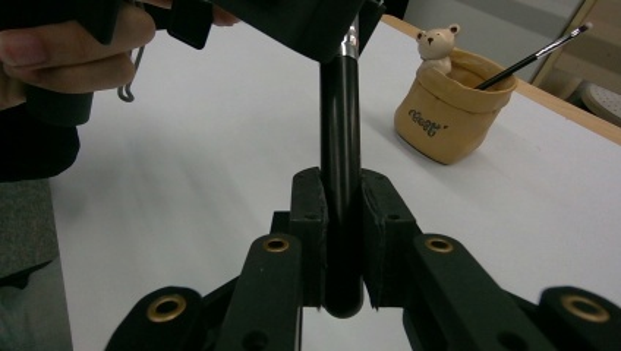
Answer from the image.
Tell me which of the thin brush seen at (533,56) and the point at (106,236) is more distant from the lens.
The thin brush seen at (533,56) sits farther back.
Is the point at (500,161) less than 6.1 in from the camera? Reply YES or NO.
NO.
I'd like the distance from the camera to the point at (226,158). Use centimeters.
That's 27.2 cm.
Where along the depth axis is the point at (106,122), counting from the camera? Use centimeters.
Estimated at 29.2 cm.
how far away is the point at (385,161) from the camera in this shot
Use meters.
That's 0.289 m.
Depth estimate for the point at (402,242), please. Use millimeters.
About 69 mm.
